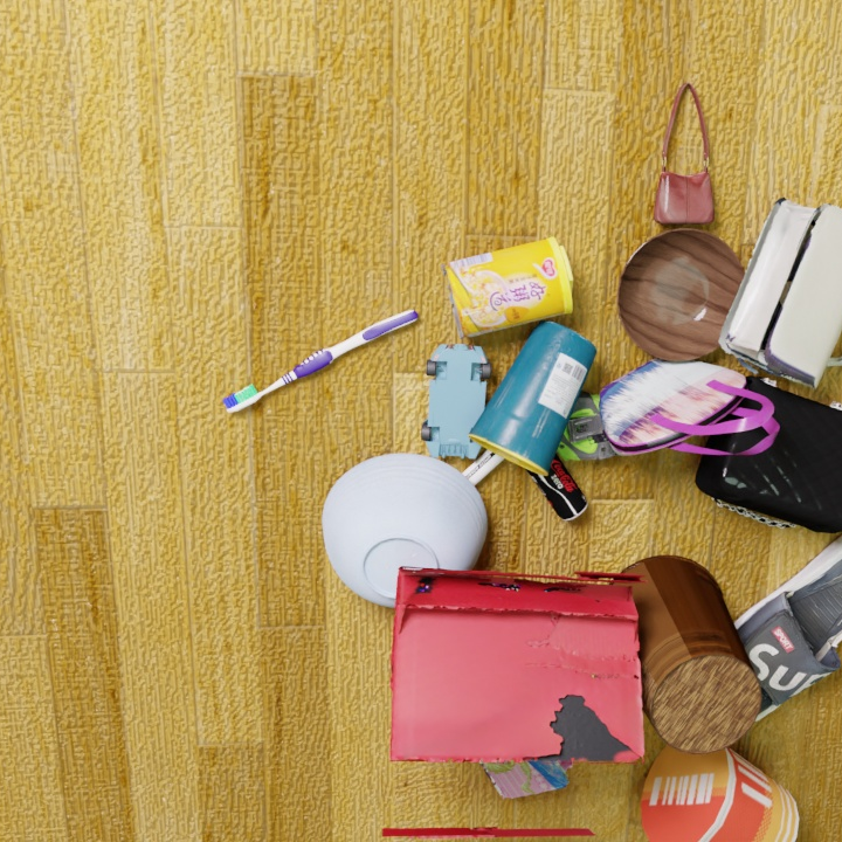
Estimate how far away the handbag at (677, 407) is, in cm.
92.6
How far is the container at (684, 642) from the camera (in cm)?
100.6
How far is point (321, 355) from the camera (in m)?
0.931
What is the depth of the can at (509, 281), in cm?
92.3
